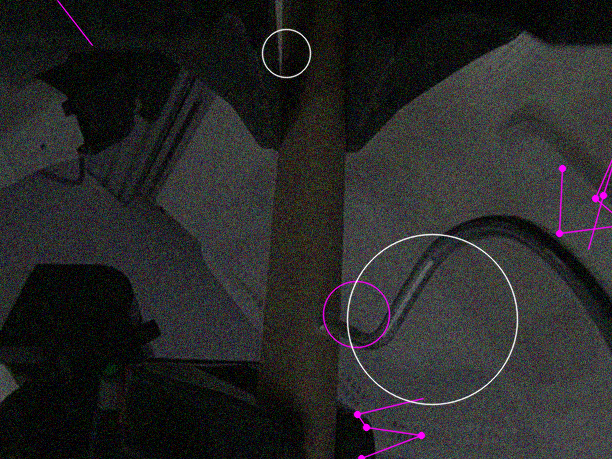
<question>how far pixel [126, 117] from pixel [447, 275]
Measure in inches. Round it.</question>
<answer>13</answer>
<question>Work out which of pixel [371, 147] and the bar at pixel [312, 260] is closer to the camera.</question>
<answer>bar at pixel [312, 260]</answer>
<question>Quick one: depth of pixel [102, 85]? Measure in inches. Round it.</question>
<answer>19</answer>
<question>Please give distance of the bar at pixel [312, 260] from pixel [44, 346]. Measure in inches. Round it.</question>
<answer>8</answer>
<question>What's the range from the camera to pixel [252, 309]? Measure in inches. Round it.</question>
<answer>25</answer>
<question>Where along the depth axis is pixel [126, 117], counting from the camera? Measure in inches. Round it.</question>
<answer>20</answer>
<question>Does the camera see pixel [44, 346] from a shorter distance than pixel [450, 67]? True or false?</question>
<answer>false</answer>
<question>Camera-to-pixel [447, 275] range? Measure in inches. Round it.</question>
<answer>18</answer>
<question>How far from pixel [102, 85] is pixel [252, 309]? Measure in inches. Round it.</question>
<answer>12</answer>
